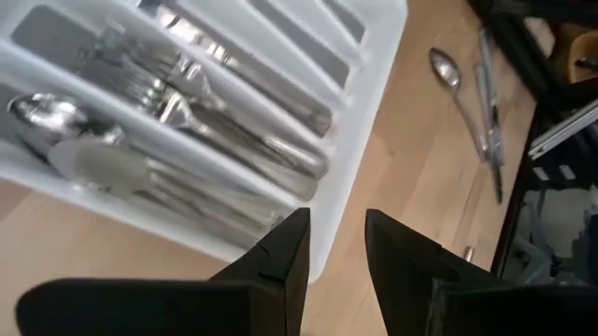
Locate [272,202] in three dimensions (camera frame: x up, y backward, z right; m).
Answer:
(-0.025, -0.254, -0.025)

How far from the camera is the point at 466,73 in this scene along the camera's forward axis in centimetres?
44.2

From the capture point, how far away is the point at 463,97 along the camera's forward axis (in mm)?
432

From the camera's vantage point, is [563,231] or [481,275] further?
[563,231]

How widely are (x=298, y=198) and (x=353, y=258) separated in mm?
95

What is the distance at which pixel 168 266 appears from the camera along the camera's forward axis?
8.87 inches

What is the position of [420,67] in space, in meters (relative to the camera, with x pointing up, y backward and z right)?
(0.136, -0.392, 0.154)

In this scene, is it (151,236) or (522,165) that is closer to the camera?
(151,236)

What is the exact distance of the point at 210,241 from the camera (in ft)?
0.664

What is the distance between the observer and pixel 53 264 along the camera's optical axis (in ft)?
0.632

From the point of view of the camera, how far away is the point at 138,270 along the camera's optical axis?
0.707 ft

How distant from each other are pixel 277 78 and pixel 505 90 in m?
0.417

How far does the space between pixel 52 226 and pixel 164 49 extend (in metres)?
0.138

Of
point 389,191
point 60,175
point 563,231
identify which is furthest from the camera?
point 563,231

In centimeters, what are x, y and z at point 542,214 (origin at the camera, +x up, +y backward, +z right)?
(-29.1, -204.9, 164.8)

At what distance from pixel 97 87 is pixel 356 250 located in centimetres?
25.9

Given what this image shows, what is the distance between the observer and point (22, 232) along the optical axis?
0.614ft

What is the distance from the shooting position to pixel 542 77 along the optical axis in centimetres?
52.5

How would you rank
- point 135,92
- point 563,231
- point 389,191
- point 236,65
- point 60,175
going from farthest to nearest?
point 563,231 → point 389,191 → point 236,65 → point 135,92 → point 60,175

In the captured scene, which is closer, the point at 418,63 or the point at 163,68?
the point at 163,68

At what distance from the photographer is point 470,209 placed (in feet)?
1.355

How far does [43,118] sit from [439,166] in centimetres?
39.2

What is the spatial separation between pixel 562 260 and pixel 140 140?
2169 mm
